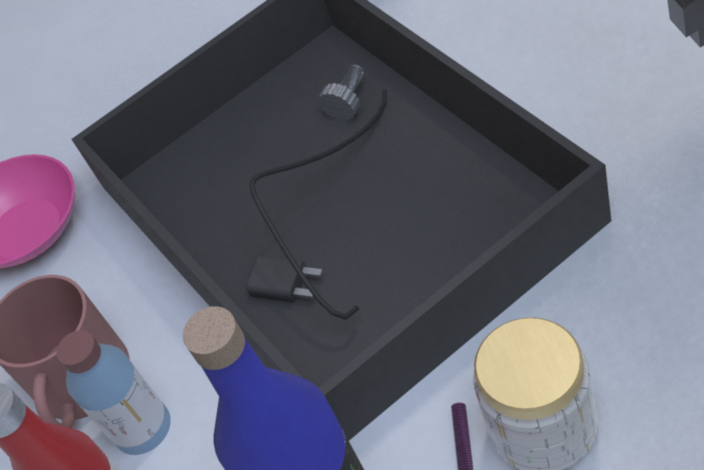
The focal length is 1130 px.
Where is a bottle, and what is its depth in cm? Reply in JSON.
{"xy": [113, 393], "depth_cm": 86.6}
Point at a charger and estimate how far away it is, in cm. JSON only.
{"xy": [279, 279], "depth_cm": 98.1}
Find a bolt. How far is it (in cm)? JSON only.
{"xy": [462, 436], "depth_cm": 85.6}
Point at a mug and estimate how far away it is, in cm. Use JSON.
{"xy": [39, 335], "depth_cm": 99.8}
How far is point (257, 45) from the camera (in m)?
1.140
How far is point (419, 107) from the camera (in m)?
1.087
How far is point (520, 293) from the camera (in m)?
0.931
